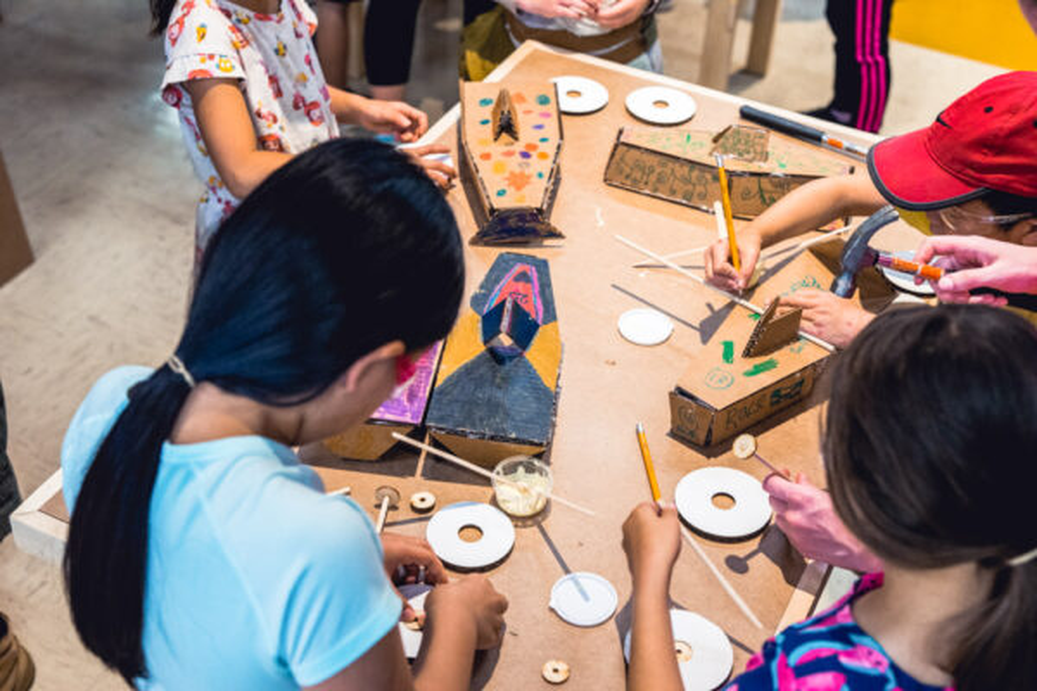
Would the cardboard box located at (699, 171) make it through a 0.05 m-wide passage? no
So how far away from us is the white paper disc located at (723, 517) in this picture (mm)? 1554 mm
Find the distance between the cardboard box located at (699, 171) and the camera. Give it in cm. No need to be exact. 194 cm
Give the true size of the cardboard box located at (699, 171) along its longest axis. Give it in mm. 322 mm
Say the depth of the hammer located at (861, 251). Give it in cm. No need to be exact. 179 cm
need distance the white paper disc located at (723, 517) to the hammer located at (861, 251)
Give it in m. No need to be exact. 0.43 m
